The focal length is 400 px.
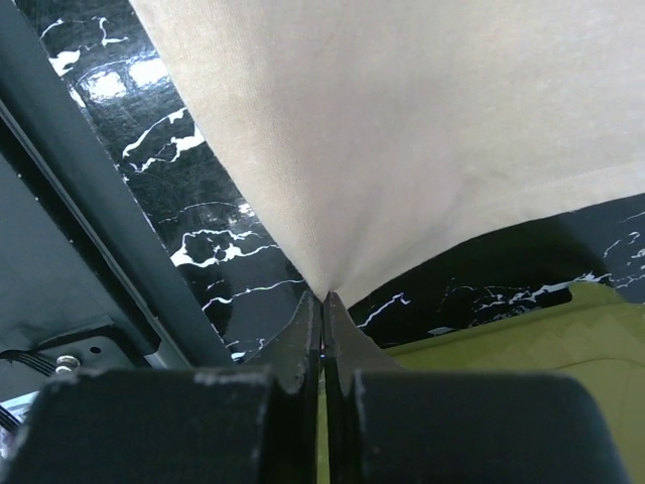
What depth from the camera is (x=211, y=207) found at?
205 millimetres

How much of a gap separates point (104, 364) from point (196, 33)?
0.202 m

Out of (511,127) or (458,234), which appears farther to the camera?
(458,234)

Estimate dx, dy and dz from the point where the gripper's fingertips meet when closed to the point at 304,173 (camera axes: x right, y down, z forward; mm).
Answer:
(-9, -54, 42)

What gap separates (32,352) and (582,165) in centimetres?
33.7

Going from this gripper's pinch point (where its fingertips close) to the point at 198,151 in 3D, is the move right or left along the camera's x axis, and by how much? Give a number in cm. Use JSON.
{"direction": "left", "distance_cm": 6.0}

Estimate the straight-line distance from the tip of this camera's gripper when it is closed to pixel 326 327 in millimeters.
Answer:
42

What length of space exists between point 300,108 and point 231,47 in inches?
1.47

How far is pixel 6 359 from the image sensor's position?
0.244m

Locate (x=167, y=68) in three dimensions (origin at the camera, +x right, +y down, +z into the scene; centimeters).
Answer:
(-6.7, -7.5, 16.5)

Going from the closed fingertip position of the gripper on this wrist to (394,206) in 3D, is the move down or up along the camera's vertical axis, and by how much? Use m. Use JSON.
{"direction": "up", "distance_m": 0.041}

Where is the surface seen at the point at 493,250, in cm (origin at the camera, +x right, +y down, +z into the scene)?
(10.0, 0.3, 23.6)

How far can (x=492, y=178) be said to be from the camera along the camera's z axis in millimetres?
209

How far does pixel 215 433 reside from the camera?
1.22 inches

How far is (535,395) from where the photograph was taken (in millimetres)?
33

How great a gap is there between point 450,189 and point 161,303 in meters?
0.182

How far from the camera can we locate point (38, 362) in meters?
0.244

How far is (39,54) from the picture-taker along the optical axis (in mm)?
161

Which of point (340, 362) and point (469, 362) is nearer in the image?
point (340, 362)

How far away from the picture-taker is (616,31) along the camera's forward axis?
17.2cm

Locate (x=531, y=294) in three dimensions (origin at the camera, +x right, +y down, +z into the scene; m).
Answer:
(0.136, 0.032, 0.259)

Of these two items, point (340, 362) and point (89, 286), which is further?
point (89, 286)

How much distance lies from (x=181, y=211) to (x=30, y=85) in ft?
0.267

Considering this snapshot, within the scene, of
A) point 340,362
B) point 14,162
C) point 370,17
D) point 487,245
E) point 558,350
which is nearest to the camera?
point 340,362

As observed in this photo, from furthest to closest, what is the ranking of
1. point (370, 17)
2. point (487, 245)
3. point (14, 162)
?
1. point (487, 245)
2. point (14, 162)
3. point (370, 17)

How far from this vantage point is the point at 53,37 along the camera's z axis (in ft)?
0.517

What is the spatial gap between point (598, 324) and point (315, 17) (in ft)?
0.700
